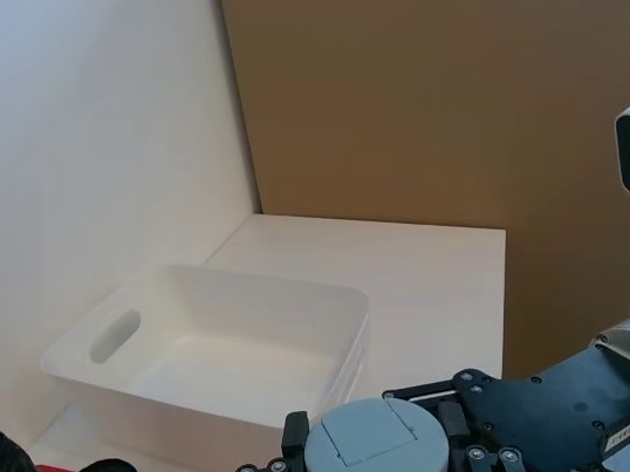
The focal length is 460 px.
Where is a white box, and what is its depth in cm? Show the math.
Position in the image: (187, 369)
Endpoints: (188, 464), (216, 270)
Size in pixels = sqrt((216 - 188)^2 + (464 - 270)^2) = 196 px
Physical size ≈ 22.2 cm
Depth = focal length * physical size / size in pixels = 460 * 22.2 / 196 = 52.1 cm
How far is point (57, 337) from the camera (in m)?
0.52
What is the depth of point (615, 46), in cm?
62.4
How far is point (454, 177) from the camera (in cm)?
78.0
